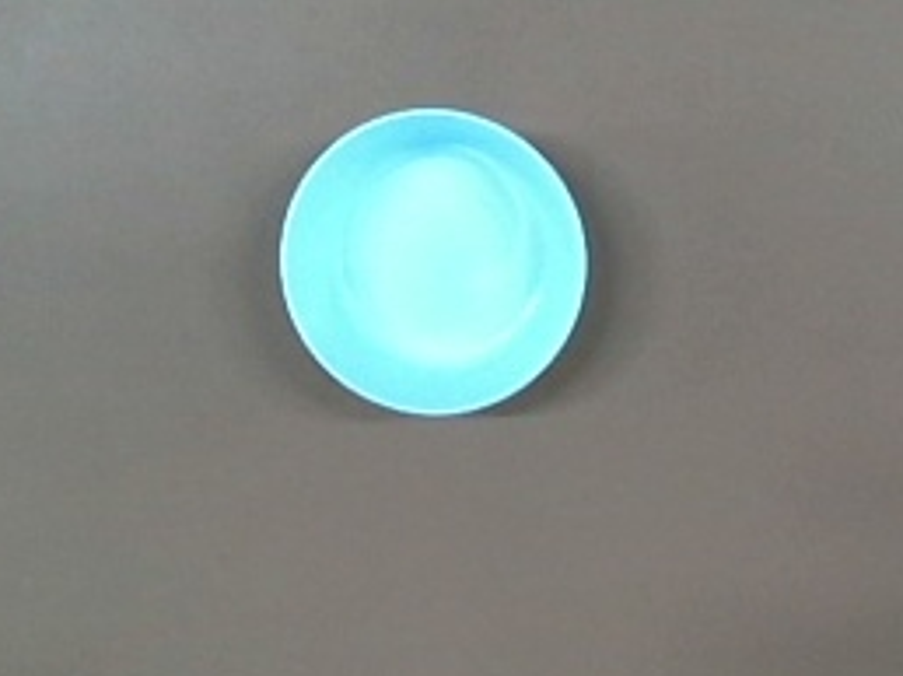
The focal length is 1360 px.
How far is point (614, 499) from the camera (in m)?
0.586
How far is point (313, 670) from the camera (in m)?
0.598
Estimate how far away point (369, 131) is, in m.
0.530
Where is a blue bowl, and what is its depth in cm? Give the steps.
Pixel: (432, 246)
Edge pixels: (281, 262), (586, 262)
Size in pixels = 586 - 281 = 305 px
Real size ≈ 12.3 cm
Distance = focal length × real size / size in pixels = 1360 × 12.3 / 305 = 54.8 cm
